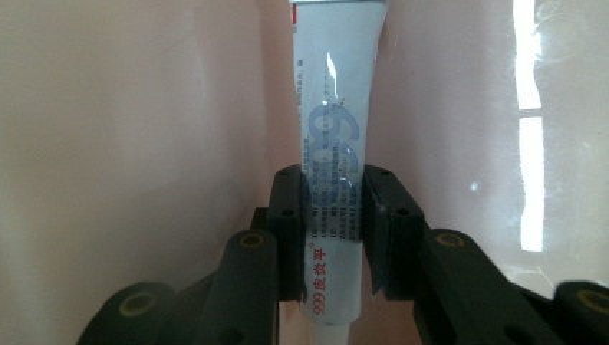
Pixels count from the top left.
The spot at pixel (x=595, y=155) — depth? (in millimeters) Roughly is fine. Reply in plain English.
The depth is 106 millimeters.
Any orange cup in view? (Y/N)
N
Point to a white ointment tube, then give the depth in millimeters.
(x=333, y=144), 91 millimeters
